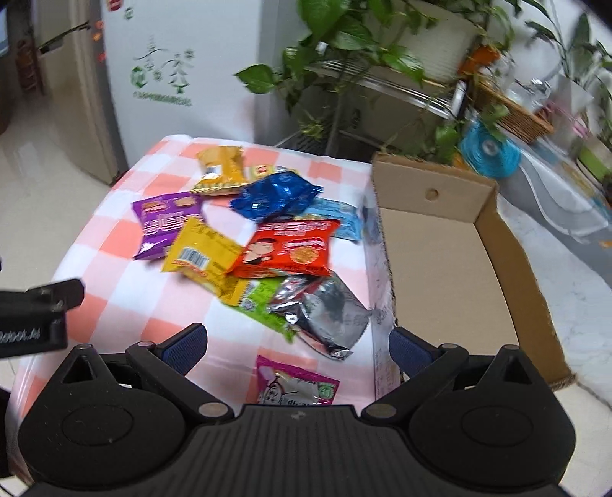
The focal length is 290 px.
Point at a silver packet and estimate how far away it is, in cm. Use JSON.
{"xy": [321, 309], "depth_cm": 23.2}
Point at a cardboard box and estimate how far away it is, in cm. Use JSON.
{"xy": [449, 273], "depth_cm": 30.3}
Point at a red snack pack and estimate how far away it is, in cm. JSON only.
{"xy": [287, 247], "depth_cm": 26.7}
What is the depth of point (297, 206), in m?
0.323
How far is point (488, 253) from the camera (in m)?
0.323
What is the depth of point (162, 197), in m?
0.319
